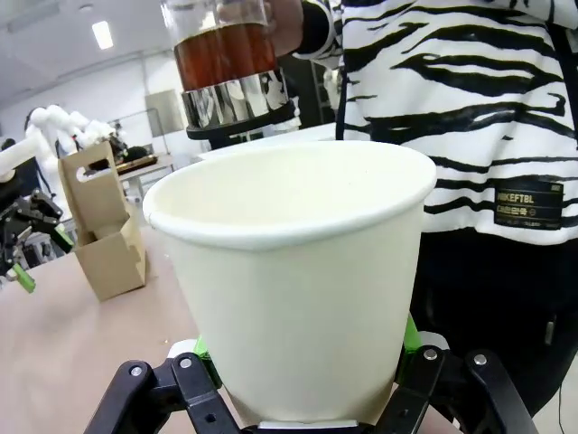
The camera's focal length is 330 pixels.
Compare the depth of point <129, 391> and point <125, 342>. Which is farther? Point <125, 342> is the more distant one.
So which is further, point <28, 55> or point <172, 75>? Point <172, 75>, it's more distant.
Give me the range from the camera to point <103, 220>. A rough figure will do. 50 centimeters from the camera.
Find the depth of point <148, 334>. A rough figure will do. Roughly 35 centimeters.
